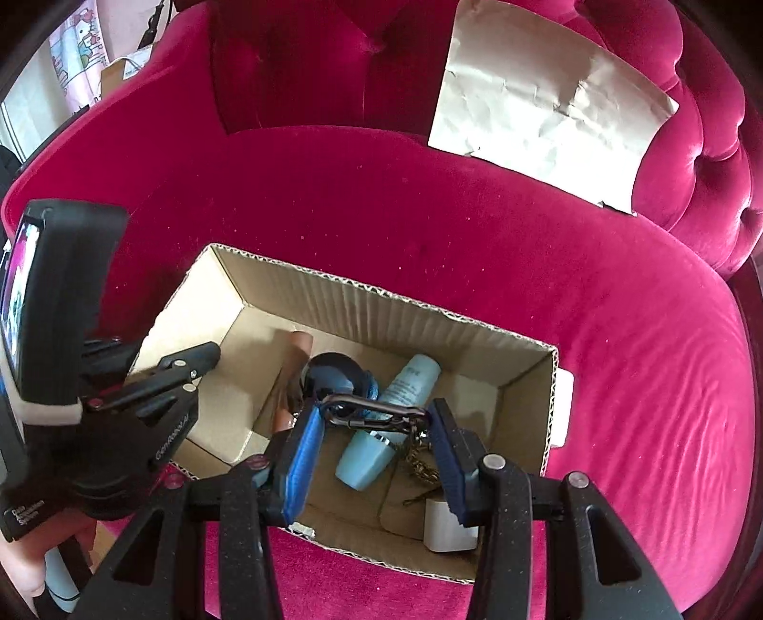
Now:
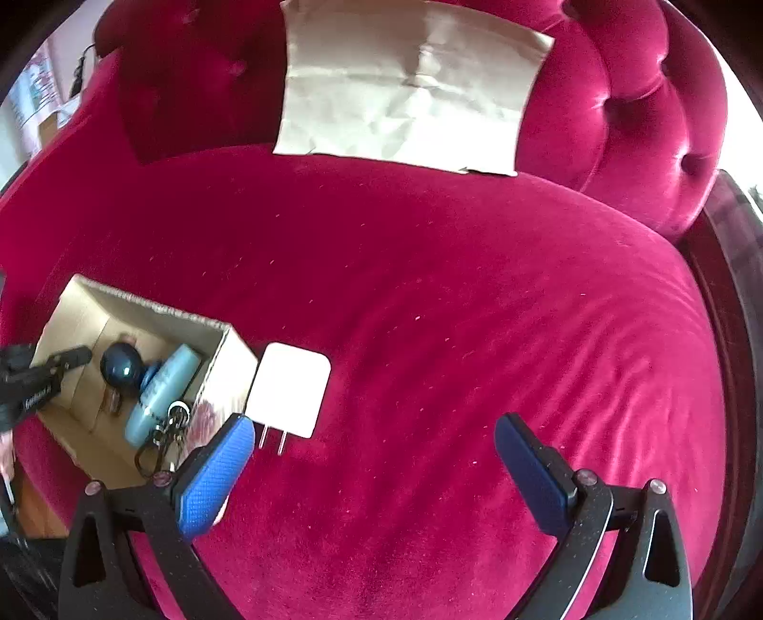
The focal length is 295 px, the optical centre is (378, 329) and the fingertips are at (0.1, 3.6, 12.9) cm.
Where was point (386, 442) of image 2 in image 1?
[595, 444]
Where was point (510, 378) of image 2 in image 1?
[655, 394]
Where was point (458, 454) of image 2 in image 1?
[630, 453]
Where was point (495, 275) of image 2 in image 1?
[641, 310]
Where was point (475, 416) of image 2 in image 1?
[638, 424]
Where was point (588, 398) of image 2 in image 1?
[690, 410]
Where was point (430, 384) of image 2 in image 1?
[617, 399]
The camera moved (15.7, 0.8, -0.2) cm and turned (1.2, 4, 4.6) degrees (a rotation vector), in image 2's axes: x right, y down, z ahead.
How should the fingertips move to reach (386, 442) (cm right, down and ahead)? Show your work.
Same point in image 1: (595, 444)
Lens distortion: too large to triangulate
Estimated depth ≈ 17.9 cm
Right of the camera ≈ 0.5 cm
Down from the camera ≈ 7.2 cm
Offset = (right, down, depth) - fingertips = (0.5, 7.2, 17.9) - (0.1, 3.6, 12.9) = (0.4, 3.6, 5.0) cm
Between the fingers? no
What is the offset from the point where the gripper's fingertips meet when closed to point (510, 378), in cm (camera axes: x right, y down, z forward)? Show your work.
Same point in image 1: (655, 394)
Lens distortion: too large to triangulate
Estimated depth ≈ 19.7 cm
Right of the camera ≈ 9.6 cm
Down from the camera ≈ 3.6 cm
Offset = (right, down, depth) - fingertips = (9.6, 3.6, 19.7) - (0.1, 3.6, 12.9) = (9.5, 0.0, 6.8) cm
Between the fingers? no
